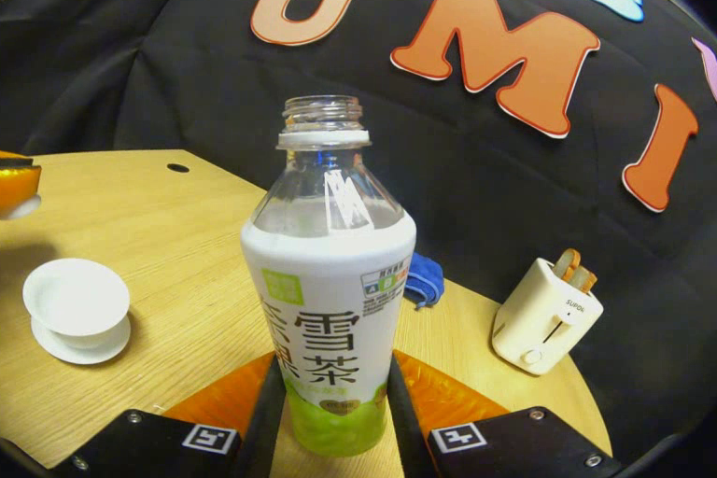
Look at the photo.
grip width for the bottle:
4.7cm
